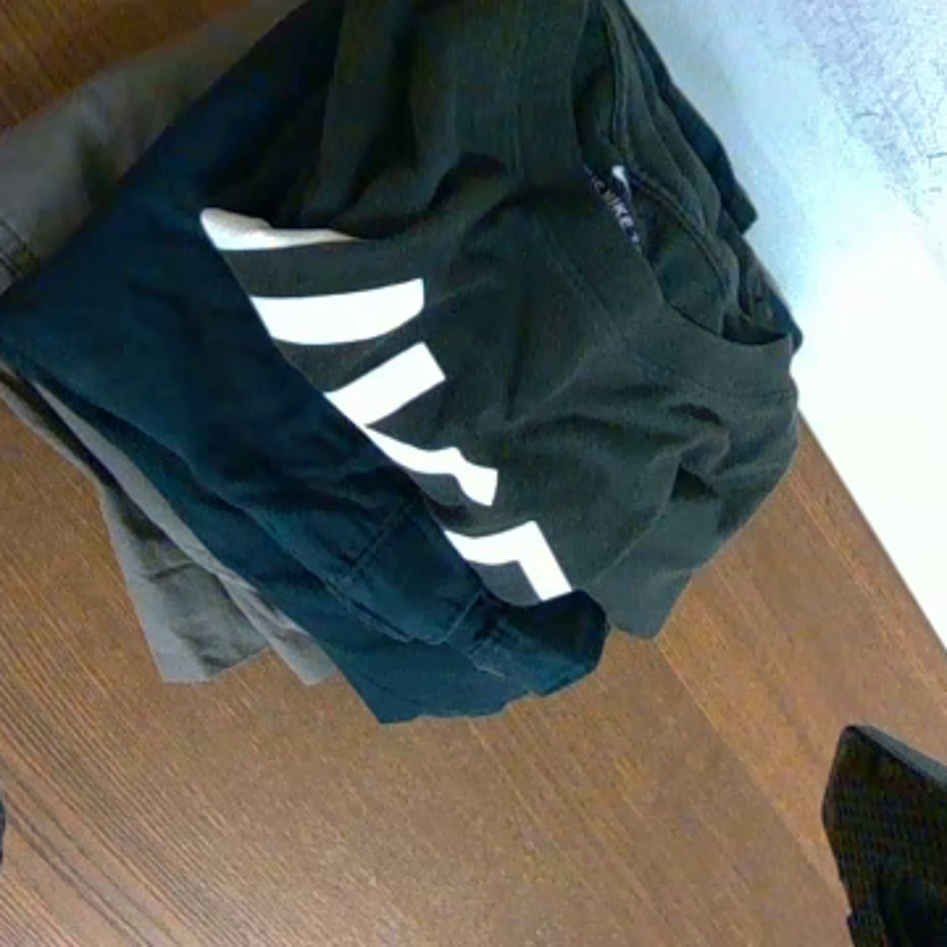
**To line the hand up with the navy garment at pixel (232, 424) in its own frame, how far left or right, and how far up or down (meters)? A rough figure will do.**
0.06m left, then 0.04m down

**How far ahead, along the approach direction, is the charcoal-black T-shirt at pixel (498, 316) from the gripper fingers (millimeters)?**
193mm

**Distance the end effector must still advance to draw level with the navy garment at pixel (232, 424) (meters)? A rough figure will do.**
0.20m

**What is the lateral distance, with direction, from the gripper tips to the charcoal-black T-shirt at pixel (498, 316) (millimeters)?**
25mm right

